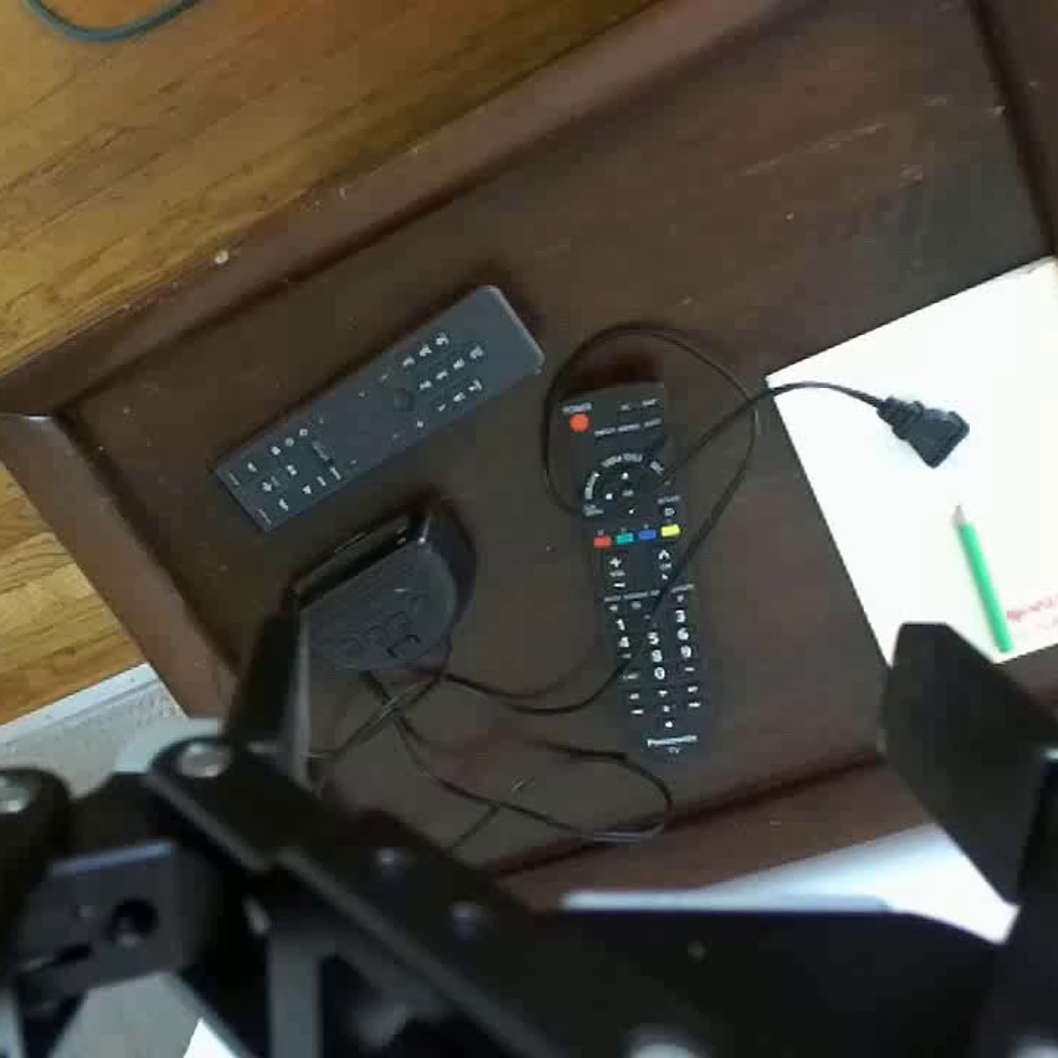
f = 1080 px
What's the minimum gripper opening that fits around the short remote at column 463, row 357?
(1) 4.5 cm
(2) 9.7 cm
(1)
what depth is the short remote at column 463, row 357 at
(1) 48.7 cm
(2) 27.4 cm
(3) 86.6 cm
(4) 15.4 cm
(1)
